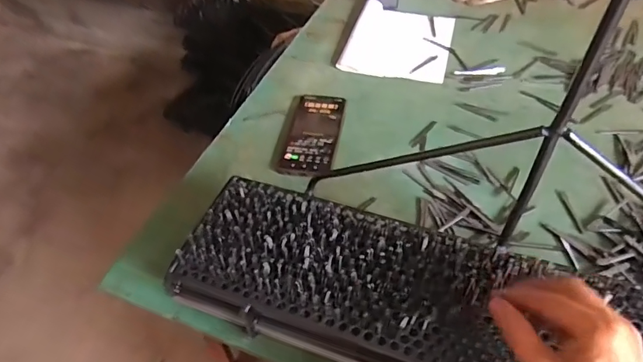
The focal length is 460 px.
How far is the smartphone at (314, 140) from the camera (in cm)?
67.4
